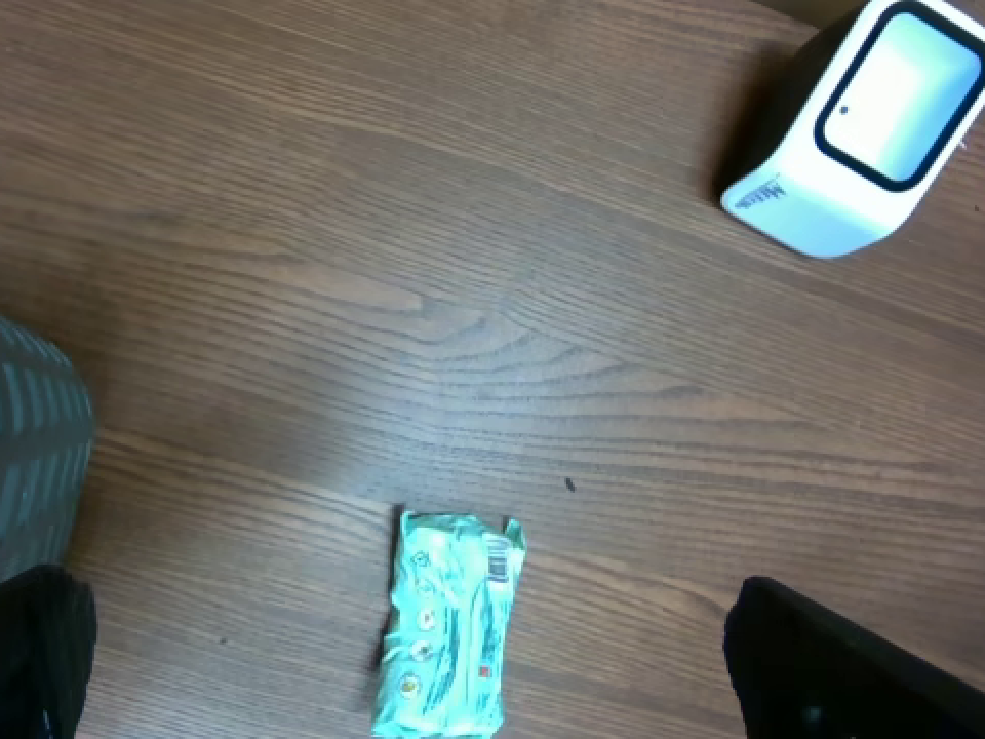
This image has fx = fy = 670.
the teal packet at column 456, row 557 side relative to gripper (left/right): right
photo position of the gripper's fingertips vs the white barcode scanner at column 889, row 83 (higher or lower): lower
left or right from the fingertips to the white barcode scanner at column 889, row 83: right
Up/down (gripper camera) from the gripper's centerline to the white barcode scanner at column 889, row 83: up
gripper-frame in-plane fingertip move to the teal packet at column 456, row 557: 0.03 metres to the right and 0.18 metres down
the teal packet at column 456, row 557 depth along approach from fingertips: 0.22 metres
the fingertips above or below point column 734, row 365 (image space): below
